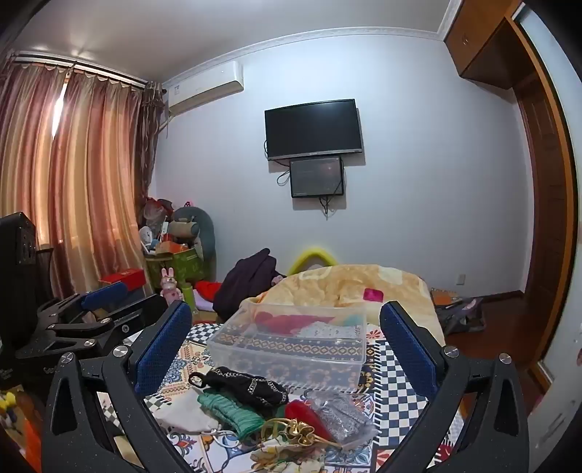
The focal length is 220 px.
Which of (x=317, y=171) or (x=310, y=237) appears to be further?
(x=310, y=237)

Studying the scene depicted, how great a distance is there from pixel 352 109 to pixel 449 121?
0.837 meters

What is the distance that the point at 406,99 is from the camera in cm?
132.2

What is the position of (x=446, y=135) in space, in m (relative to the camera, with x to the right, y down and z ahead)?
(1.274, -0.836, 1.282)

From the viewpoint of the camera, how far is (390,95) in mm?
1353

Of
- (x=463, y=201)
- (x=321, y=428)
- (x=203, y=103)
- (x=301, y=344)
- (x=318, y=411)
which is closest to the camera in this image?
(x=321, y=428)

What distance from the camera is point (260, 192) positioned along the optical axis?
1807mm

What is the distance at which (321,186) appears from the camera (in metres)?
1.587

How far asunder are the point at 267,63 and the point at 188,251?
1.826 m

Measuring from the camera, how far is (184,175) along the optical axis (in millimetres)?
1991

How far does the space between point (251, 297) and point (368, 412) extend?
0.814 m

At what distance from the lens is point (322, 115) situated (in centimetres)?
147.9

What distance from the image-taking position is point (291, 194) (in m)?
1.671

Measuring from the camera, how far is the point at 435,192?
140.5cm

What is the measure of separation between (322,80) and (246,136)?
80.9cm

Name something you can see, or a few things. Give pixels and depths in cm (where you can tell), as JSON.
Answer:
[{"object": "silvery packet", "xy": [342, 415], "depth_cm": 21.1}, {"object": "yellow blanket", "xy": [346, 287], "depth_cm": 90.1}, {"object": "clear plastic box", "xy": [291, 345]}, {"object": "black chain-trimmed pouch", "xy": [251, 385]}, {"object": "white cloth bag", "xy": [185, 413], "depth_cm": 23.6}]

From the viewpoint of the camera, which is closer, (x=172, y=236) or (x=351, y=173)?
(x=351, y=173)

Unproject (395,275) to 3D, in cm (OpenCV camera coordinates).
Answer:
(49.4, 15.3, 90.3)
